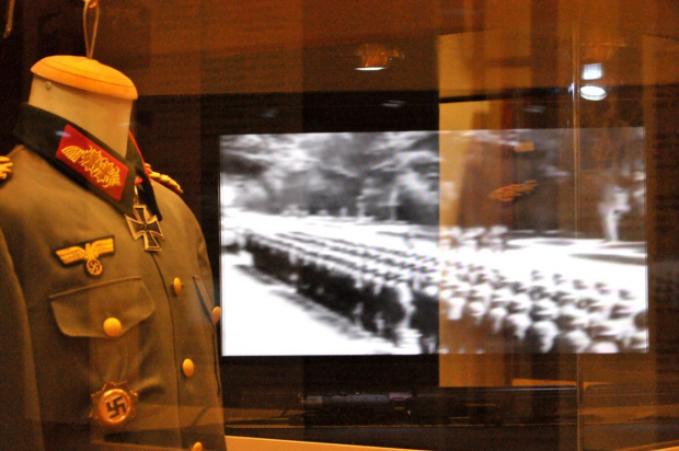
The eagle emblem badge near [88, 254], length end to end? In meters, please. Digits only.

0.08

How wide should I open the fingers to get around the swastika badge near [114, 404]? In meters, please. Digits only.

0.07

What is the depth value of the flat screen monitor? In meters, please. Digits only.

1.99

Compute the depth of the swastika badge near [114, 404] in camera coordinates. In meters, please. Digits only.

1.45

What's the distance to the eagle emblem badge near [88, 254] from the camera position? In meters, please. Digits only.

1.45

